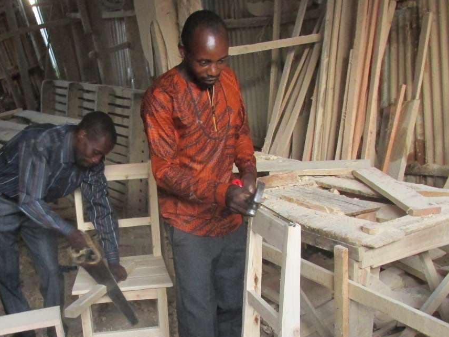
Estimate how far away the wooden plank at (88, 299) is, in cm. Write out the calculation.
Edge pixels: (65, 317), (104, 286)
True span ~ 26.5 cm
Span in the image = sqrt((104 - 65)**2 + (317 - 286)**2) = 50 px
Focal length ~ 620 px
Distance from the camera = focal length * true span / span in the image = 620 * 26.5 / 50 = 328.6 cm
